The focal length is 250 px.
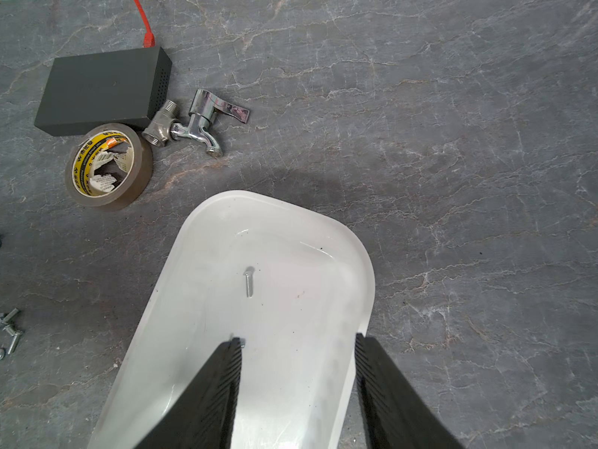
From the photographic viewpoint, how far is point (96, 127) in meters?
0.316

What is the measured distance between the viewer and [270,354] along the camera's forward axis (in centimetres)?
23.8

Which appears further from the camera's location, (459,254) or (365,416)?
(459,254)

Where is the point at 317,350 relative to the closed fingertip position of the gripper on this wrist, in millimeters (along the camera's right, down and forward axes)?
(17, 59, 137)

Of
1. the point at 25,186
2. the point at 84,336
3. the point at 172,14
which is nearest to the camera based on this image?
the point at 84,336

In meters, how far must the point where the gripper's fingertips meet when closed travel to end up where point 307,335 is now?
0.149

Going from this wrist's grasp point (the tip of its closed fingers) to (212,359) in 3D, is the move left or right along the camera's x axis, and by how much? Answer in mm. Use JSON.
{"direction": "left", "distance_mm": 29}

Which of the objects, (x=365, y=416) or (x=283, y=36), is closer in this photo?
(x=365, y=416)

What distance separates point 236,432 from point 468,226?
27.9 centimetres

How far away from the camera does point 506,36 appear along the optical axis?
29.3cm

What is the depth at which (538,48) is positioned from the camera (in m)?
0.285

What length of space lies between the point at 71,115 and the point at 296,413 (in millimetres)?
415

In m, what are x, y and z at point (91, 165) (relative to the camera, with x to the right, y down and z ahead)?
(-0.264, -0.070, 0.315)

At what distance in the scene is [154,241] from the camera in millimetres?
284

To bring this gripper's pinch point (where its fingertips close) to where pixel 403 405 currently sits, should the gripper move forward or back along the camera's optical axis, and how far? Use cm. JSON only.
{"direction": "back", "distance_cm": 3.0}

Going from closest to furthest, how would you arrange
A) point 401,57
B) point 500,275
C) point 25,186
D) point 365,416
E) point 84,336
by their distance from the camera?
point 365,416 < point 500,275 < point 84,336 < point 401,57 < point 25,186

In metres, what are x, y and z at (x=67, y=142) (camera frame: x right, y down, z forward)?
(-0.315, -0.104, 0.335)

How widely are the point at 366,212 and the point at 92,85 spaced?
14.96 inches

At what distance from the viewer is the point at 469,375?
218 mm

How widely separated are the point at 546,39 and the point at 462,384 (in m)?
0.365

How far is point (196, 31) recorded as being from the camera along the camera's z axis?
13.96 inches

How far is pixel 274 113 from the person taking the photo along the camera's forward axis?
303mm

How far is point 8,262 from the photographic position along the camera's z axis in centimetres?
30.2

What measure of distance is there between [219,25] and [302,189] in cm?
26.9

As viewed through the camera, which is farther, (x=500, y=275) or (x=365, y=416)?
(x=500, y=275)

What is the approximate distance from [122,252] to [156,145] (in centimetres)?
12.4

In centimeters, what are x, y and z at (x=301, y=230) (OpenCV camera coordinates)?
(0.3, 0.5, 23.9)
